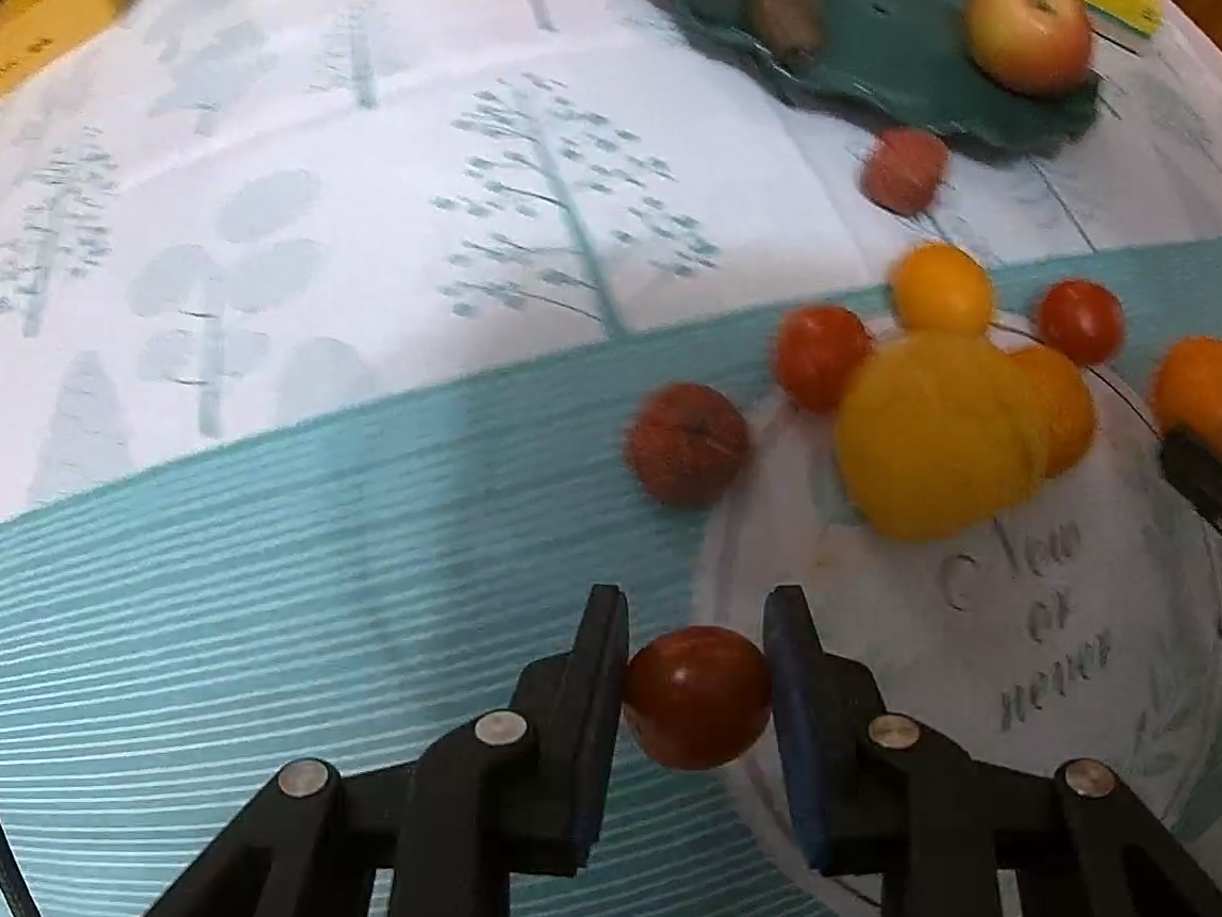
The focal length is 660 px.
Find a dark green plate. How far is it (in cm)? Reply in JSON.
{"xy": [892, 25], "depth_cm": 26.8}
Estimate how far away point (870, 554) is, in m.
0.173
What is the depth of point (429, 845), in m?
0.058
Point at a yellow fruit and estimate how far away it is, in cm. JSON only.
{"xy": [940, 424], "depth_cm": 13.7}
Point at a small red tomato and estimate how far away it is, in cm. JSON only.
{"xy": [697, 693], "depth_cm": 10.7}
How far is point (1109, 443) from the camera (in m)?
0.200
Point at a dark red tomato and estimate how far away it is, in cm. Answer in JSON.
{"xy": [822, 347], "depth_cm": 17.0}
